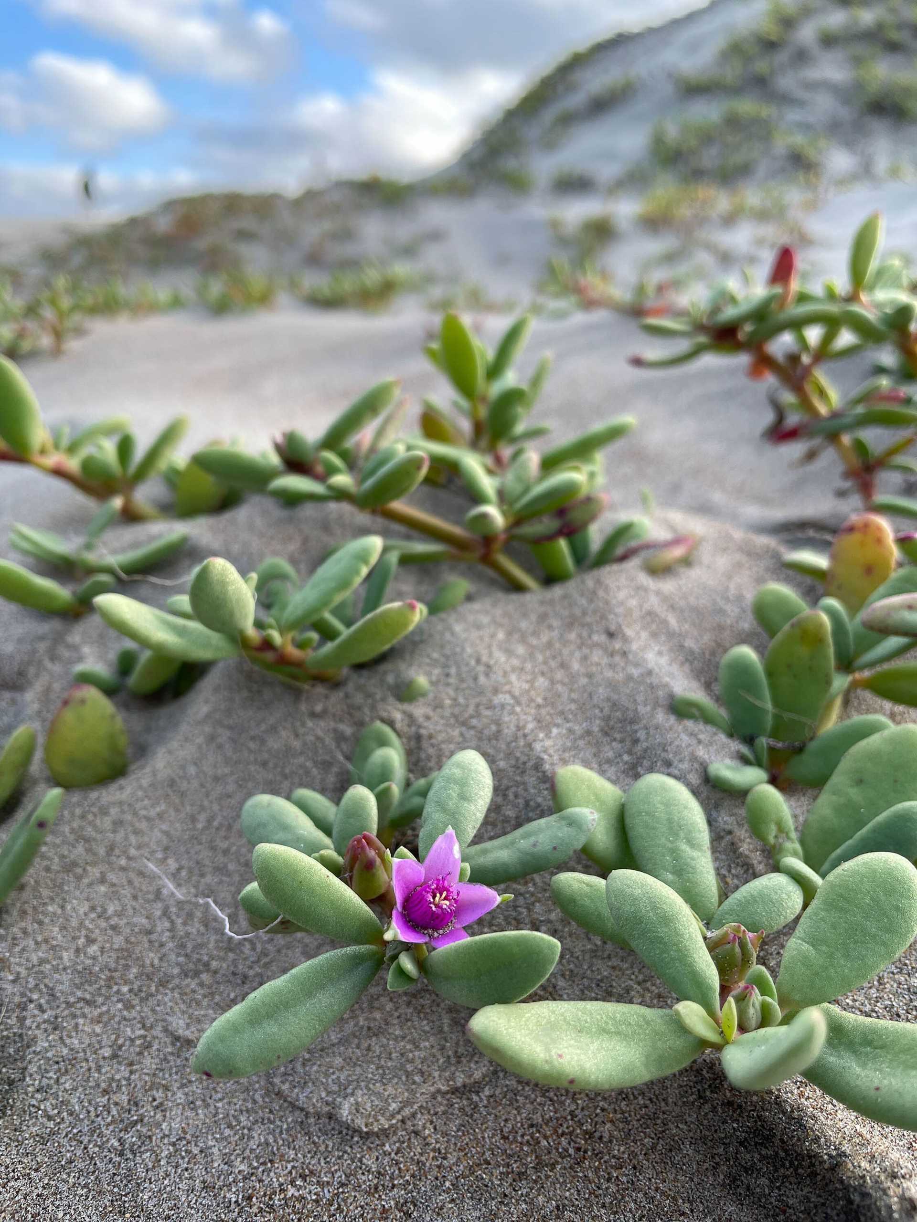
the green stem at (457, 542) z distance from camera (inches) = 10
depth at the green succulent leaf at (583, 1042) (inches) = 5
